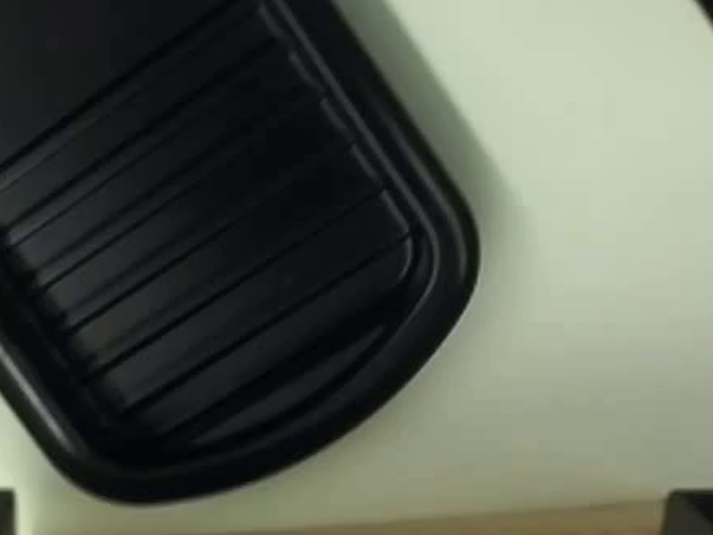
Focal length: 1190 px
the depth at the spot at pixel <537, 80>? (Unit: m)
0.396 m
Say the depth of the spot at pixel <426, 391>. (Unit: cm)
40.7 cm
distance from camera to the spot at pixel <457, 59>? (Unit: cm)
39.3 cm
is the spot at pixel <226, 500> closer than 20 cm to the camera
no
